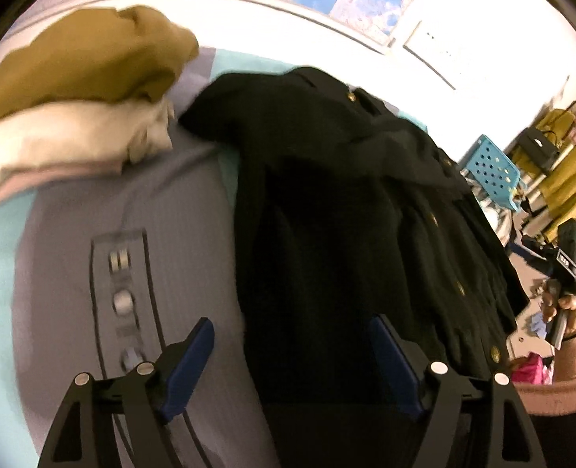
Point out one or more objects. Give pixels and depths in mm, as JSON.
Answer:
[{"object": "black coat", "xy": [341, 236], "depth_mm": 153}]

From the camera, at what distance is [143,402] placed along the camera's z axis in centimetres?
4.7

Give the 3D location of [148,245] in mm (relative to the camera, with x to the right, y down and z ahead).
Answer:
(-78, 5, 121)

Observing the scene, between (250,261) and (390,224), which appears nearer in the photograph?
(250,261)

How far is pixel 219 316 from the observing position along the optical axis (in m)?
0.12

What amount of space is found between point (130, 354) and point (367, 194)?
0.19m

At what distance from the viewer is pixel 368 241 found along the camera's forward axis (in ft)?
0.52

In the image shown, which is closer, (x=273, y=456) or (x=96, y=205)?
(x=273, y=456)

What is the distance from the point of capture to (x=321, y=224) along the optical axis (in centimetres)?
15.6

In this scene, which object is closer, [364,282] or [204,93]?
[364,282]

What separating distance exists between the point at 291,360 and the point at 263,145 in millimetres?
131

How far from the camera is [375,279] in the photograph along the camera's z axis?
142 millimetres

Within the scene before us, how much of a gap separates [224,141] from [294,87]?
8.6 centimetres

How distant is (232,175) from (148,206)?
0.07 meters

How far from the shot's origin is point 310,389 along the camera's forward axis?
9.6cm

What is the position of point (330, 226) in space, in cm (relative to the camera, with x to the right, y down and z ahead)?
(2.7, -0.5, 15.6)

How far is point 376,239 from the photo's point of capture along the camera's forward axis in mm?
162

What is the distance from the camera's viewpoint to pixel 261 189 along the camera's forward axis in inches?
5.57
